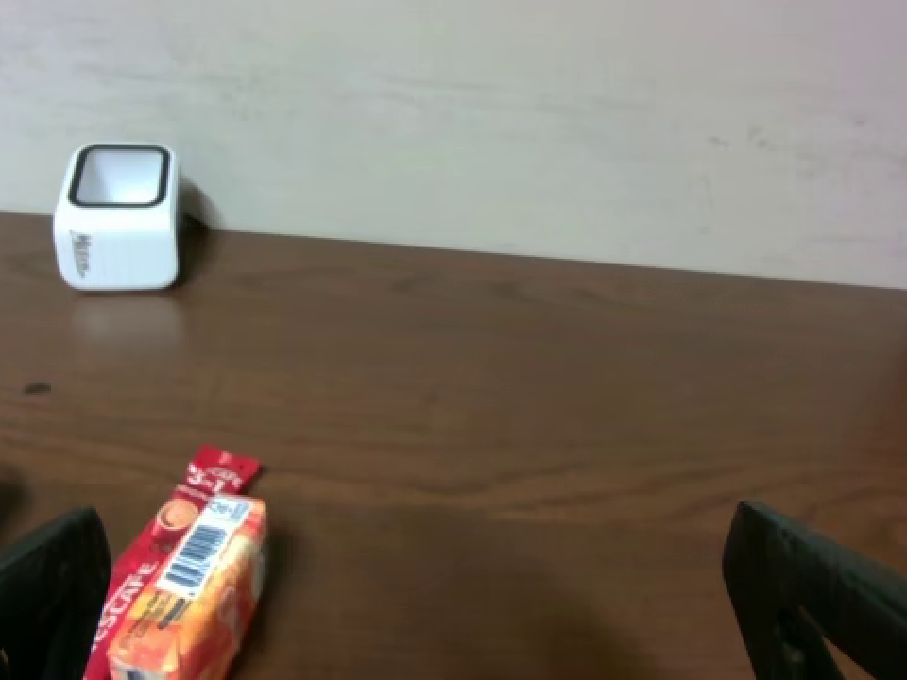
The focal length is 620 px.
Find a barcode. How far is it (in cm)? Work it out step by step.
Position in the image: (189, 567)
Opposite edges: (180, 583), (211, 527)
Apparent size = √((211 − 180)² + (583 − 527)²) = 64 px
Actual size ≈ 2.2 cm
Depth = focal length × actual size ÷ apparent size = 620 × 2.2 ÷ 64 = 21.3 cm
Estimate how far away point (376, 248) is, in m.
0.594
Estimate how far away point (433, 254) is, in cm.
59.3
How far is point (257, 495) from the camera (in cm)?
31.1
